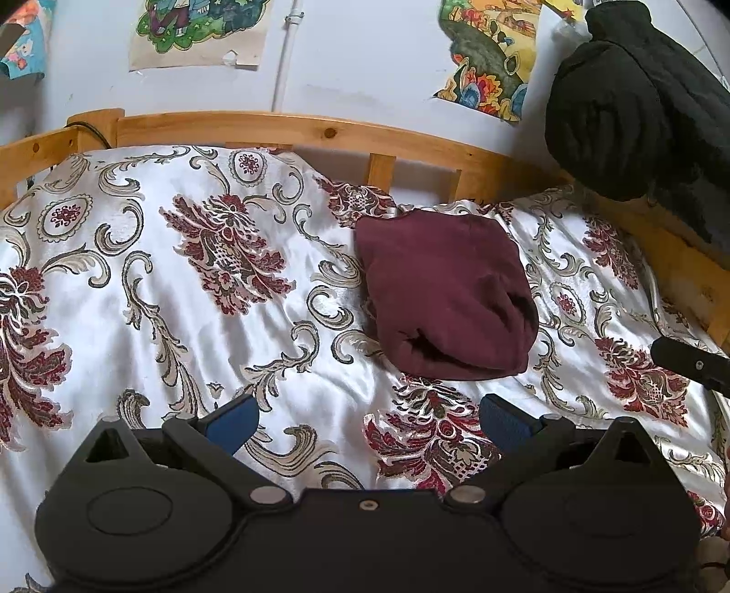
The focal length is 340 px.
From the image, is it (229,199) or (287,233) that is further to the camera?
(287,233)

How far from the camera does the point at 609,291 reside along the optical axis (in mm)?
473

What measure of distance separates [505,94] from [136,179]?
2.406ft

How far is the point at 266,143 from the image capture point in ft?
1.624

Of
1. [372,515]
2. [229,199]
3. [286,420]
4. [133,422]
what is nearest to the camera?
[372,515]

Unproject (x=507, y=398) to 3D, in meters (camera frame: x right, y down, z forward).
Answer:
(0.137, 0.083, 0.313)

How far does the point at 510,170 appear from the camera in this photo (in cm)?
64.3

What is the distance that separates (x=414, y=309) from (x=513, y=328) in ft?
0.370

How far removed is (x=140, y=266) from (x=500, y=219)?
0.569m

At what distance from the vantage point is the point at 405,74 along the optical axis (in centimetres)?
54.2

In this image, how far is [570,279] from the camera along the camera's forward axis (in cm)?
49.9

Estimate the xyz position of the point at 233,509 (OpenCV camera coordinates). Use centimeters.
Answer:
(-2.6, 3.7, 5.3)

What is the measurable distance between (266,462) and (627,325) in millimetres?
531

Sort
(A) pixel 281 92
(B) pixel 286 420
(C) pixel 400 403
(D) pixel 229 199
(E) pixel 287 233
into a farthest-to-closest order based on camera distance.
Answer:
1. (A) pixel 281 92
2. (E) pixel 287 233
3. (D) pixel 229 199
4. (C) pixel 400 403
5. (B) pixel 286 420

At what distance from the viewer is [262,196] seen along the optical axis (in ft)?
1.466

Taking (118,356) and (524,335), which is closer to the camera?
(118,356)

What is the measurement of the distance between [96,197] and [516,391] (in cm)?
48.3

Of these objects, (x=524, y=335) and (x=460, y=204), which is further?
(x=460, y=204)

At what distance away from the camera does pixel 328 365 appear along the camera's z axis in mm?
305

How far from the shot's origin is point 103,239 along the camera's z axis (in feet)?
0.763

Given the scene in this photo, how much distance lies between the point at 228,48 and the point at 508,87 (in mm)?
591

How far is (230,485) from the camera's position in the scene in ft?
0.201

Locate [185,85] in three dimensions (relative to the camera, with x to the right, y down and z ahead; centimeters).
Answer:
(-32.8, -40.8, 43.6)
